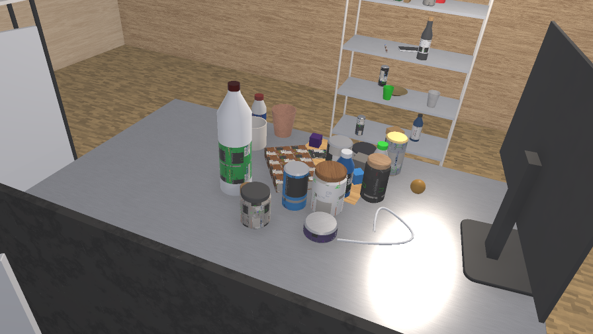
Prompt: Quick one: the surface at x=383, y=181 nearer the lens than the cup at x=283, y=120? True or false?
Response: True.

Prompt: Checking: how far is the can at x=320, y=227 from my camera right now? [centimeters] A rough figure will do.
Response: 101

Prompt: Checking: how far is the surface at x=534, y=198 from my camera right now? [centimeters] A rough figure will do.
Response: 85

Prompt: Give me the direct distance from the cup at x=283, y=120 to the can at x=320, y=227. [centimeters] A rough figure will do.
Response: 48

Prompt: Which object, the cube at x=357, y=176 or the monitor at x=542, y=183, has more distance to the camera?
Response: cube

Prompt: Which one is deeper in the image, the surface at x=224, y=148 or the surface at x=392, y=173?
Response: surface at x=392, y=173

